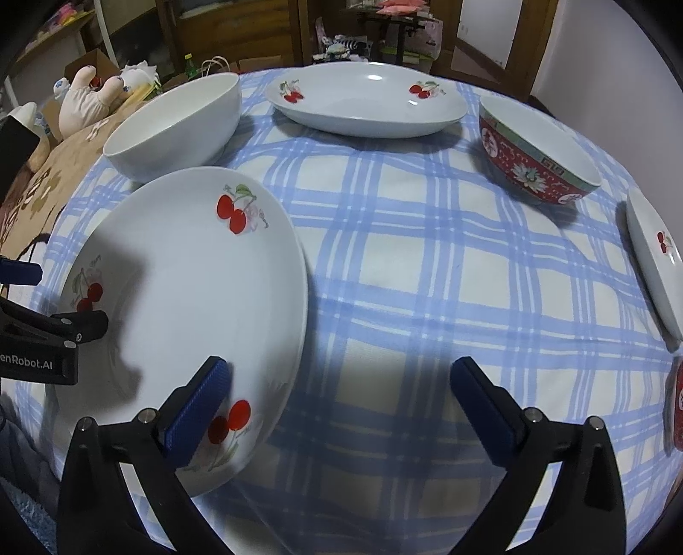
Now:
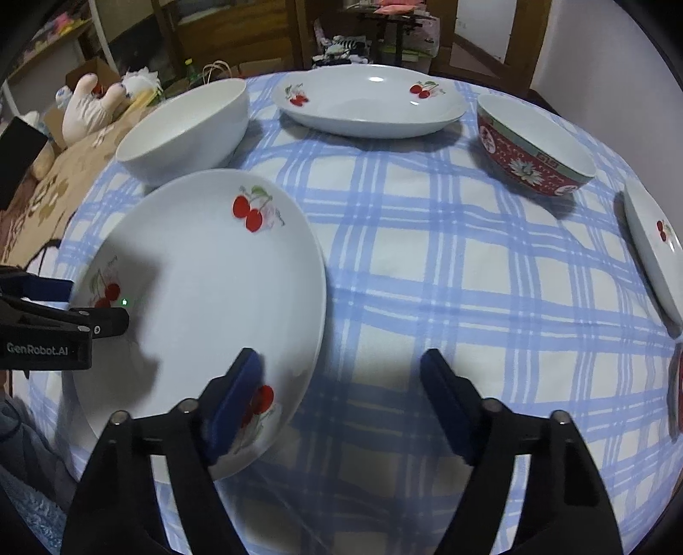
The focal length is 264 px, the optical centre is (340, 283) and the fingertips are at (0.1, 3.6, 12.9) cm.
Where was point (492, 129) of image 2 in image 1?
[495, 132]
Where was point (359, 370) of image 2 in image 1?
[343, 389]
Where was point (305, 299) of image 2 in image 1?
[287, 311]
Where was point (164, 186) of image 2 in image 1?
[150, 183]
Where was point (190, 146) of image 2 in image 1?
[178, 142]
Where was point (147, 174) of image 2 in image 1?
[134, 170]
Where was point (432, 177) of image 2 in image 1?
[429, 180]
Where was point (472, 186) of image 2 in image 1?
[472, 192]
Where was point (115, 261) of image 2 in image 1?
[98, 260]
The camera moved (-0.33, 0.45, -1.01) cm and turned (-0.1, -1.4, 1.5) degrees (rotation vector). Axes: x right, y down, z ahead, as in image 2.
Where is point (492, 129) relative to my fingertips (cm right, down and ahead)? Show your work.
In image 1: (495, 132)
Lens distortion: too large to triangulate
Depth ≈ 13.5 cm
Right of the camera ≈ 10.3 cm
Down from the camera ≈ -10.4 cm
From the fingertips = (right, down, depth) - fingertips = (10.3, -10.4, 13.5) - (0.1, 3.6, 12.9) = (10.2, -14.0, 0.6) cm
Between the fingers? no
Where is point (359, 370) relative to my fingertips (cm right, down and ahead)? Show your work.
In image 1: (343, 389)
Lens distortion: too large to triangulate
Depth ≈ 11.5 cm
Right of the camera ≈ 0.9 cm
Down from the camera ≈ 4.0 cm
From the fingertips = (right, down, depth) - fingertips = (0.9, 4.0, 11.5) - (0.1, 3.6, 12.9) = (0.8, 0.4, -1.4) cm
Between the fingers? yes
